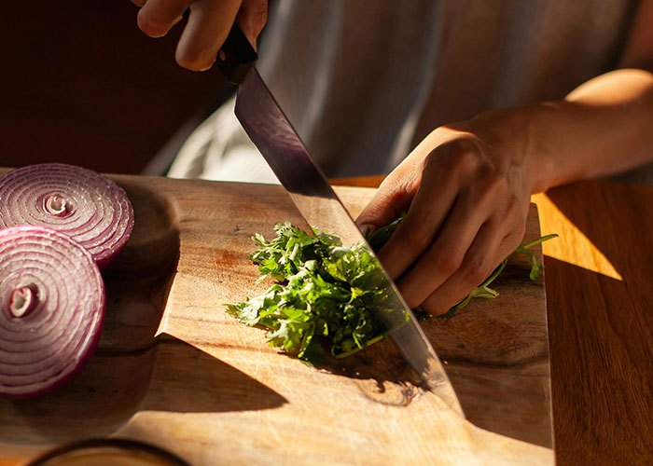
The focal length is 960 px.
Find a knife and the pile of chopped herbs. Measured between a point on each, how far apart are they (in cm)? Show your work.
Knife: pixel (320, 202), depth ≈ 56.3 cm
Pile of chopped herbs: pixel (329, 293), depth ≈ 54.7 cm
Difference in the image plane ≈ 5.2 cm
Depth difference = 56.3 − 54.7 = 1.6 cm
Straight-line distance = √(difference in the image plane² + depth difference²) = √(5.2² + 1.6²) = 5.4 cm
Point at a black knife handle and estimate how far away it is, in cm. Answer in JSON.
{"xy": [236, 56], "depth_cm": 53.8}
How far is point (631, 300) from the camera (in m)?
0.618
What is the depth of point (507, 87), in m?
0.783
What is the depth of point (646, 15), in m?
0.716
